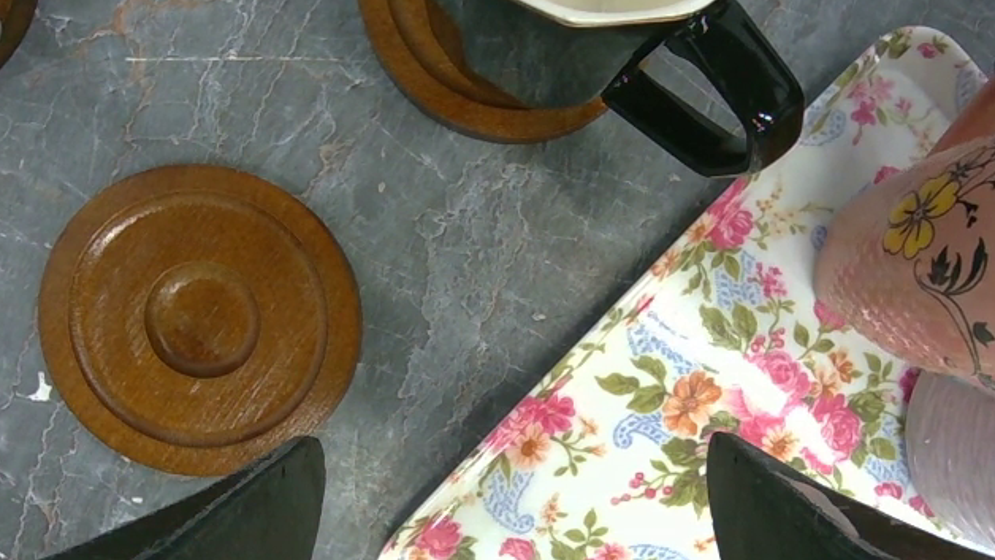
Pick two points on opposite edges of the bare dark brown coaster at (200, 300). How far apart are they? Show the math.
Physical size: about 10.9 cm
Edges: (57, 387), (336, 244)
Apparent size = sqrt((336 - 57)^2 + (387 - 244)^2) = 314 px
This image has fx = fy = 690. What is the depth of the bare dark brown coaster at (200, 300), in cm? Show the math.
Distance from the camera = focal length * physical size / apparent size = 690 * 10.9 / 314 = 24.0 cm
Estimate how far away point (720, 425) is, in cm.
26.6
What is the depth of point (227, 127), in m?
0.243
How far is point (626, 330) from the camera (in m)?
0.260
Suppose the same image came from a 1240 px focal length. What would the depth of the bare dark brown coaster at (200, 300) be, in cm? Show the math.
Distance from the camera = focal length * physical size / apparent size = 1240 * 10.9 / 314 = 43.0 cm
